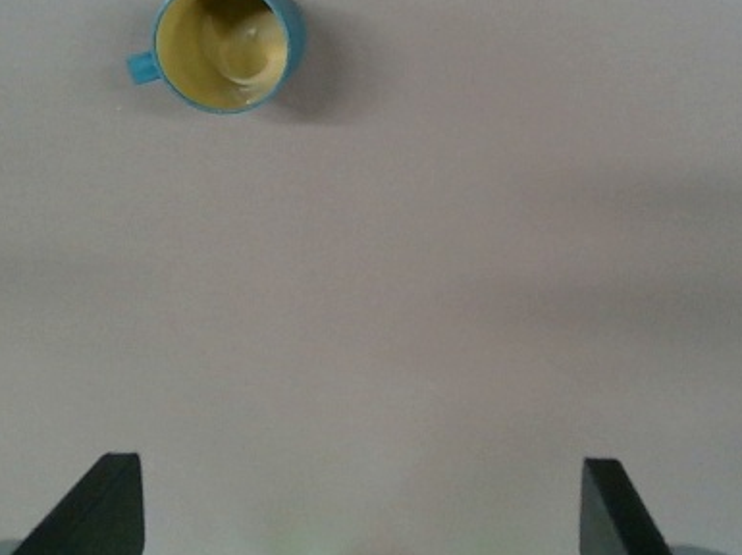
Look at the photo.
How far is the cup from the end effector fingertips, in inches? Answer in a sentence. -> The cup is 17.3 inches away.
